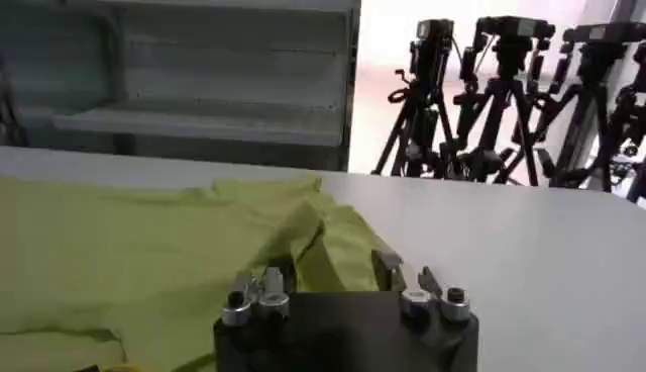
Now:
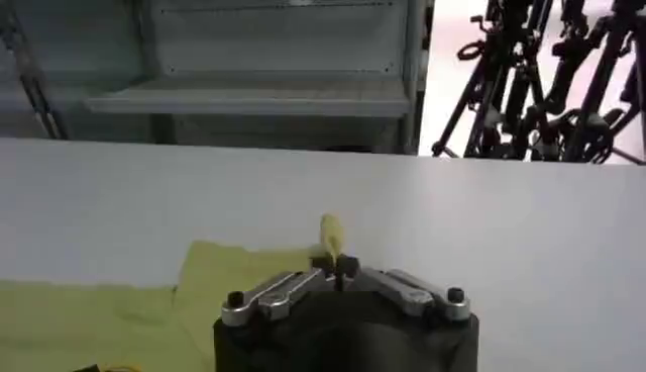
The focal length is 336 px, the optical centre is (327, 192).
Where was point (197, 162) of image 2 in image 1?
[162, 169]
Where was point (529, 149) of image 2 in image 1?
[444, 176]
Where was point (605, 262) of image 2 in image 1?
[410, 228]
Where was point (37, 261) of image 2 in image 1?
[50, 223]
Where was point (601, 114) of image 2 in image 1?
[496, 152]
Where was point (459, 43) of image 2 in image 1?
[390, 90]
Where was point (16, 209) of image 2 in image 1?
[23, 194]
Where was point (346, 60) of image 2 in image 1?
[296, 96]
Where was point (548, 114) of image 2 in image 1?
[455, 150]
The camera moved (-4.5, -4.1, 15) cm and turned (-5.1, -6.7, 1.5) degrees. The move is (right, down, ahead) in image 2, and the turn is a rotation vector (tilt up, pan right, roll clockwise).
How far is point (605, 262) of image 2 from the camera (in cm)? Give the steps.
In image 1: (410, 228)
Lens distortion: small
With the camera's turn undone = (410, 228) rotated by (5.1, 6.7, -1.5) degrees = (453, 196)
Parallax in x = 453 - 605 = -152 px
Pixels from centre = 453 - 327 = 126 px
Depth = (focal length * move right - pixels from centre * move ahead) / parallax = (336 * (-4.5) - 126 * 15) / (-152) = (-1512 - 1890) / (-152) = -3402 / (-152) = 22.4 cm
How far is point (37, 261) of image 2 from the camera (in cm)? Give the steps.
In image 1: (50, 223)
Lens distortion: small
With the camera's turn undone = (50, 223) rotated by (5.1, 6.7, -1.5) degrees = (112, 198)
Parallax in x = 112 - 37 = 75 px
Pixels from centre = 112 - 327 = -215 px
Depth = (focal length * move right - pixels from centre * move ahead) / parallax = (336 * (-4.5) - (-215) * 15) / 75 = (-1512 - (-3225)) / 75 = 1713 / 75 = 22.8 cm
